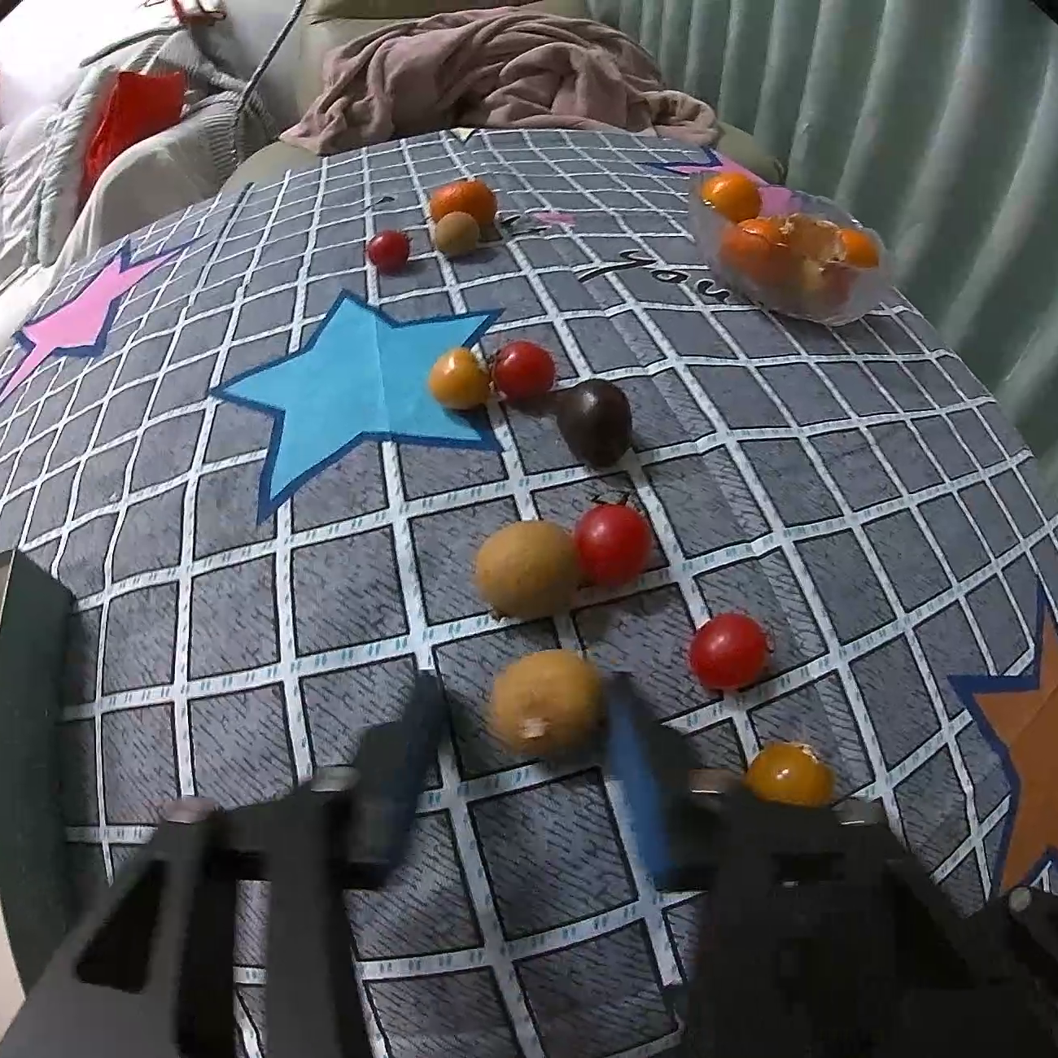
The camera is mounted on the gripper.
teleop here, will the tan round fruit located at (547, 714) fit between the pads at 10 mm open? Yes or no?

No

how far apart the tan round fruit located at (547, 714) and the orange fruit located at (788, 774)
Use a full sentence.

As the crow flies, the tan round fruit located at (547, 714) to the orange fruit located at (788, 774) is 60 mm.

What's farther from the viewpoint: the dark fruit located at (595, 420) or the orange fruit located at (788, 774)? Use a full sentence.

Between the dark fruit located at (595, 420) and the orange fruit located at (788, 774), the greater distance from the camera belongs to the dark fruit.

